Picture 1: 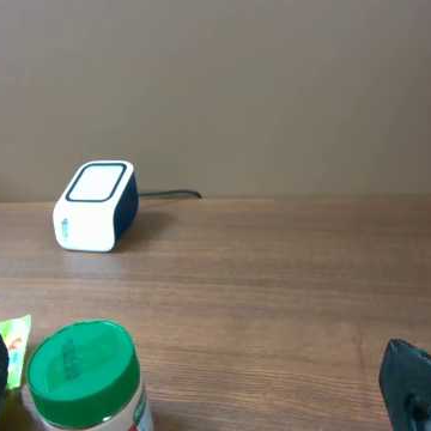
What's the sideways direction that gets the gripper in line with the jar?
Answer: left
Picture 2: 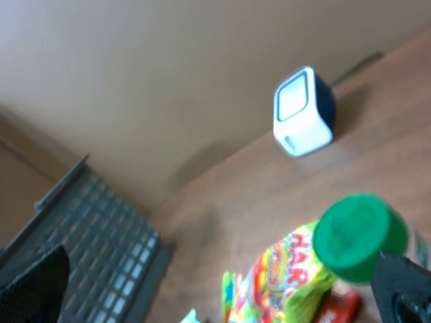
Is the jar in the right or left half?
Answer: right
